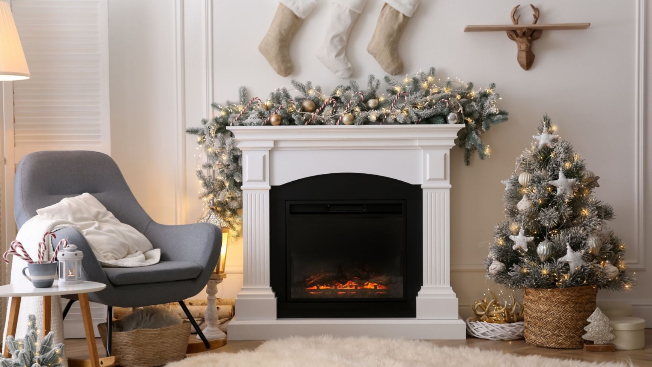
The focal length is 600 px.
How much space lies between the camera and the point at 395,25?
3.60 meters

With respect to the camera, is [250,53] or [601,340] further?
[250,53]

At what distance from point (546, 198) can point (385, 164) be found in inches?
34.8

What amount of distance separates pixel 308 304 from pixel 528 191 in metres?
1.36

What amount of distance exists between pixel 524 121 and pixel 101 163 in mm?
2497

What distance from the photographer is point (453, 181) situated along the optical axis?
3.67 metres

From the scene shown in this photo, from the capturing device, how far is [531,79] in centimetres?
365

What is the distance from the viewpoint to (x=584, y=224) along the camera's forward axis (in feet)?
10.0

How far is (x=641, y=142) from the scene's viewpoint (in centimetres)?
361

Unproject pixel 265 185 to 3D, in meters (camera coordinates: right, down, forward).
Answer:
(-0.34, 0.01, 3.38)

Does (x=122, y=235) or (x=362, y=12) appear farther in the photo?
(x=362, y=12)

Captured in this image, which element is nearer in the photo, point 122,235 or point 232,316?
point 122,235

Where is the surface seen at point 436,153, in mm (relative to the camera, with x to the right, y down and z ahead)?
(625, -168, 3351)

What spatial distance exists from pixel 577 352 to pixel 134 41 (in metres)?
3.09

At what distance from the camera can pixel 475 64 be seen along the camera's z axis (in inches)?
144

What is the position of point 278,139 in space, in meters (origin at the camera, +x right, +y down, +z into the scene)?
(-0.27, -0.25, 3.36)

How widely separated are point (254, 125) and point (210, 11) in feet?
2.88

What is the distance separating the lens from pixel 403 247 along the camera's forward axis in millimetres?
3415

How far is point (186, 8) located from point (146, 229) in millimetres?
1430

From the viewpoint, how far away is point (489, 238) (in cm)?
366

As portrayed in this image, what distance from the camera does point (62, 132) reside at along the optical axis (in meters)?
3.49
